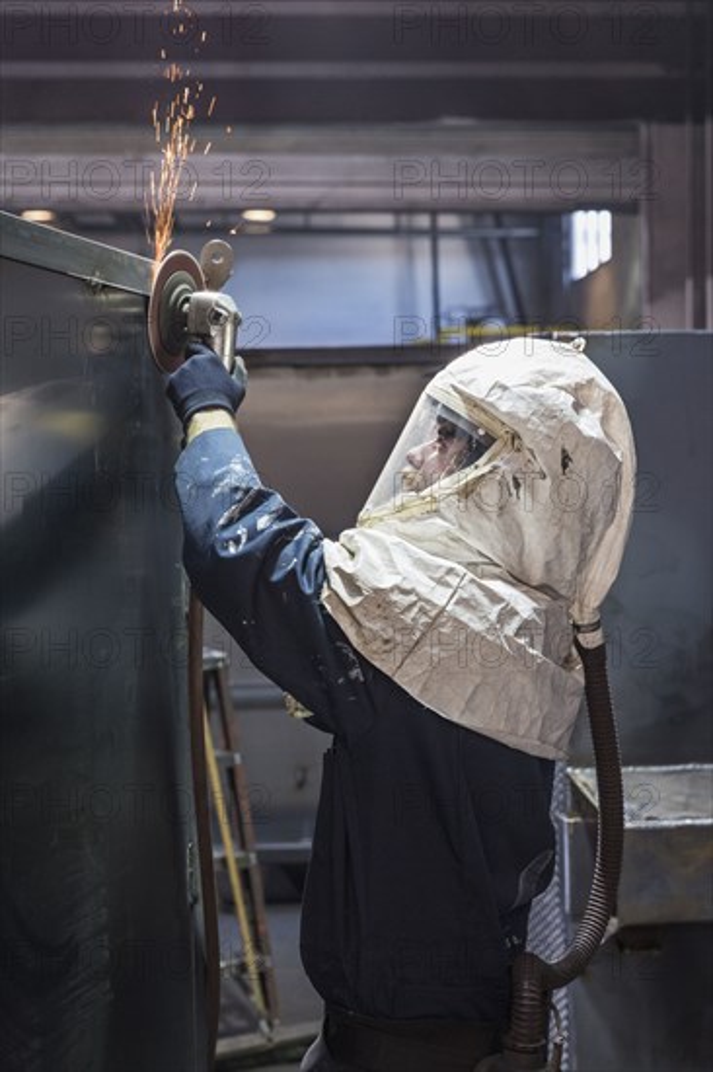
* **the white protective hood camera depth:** 2.12 m.
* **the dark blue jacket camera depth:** 2.10 m.
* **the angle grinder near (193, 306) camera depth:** 2.16 m.
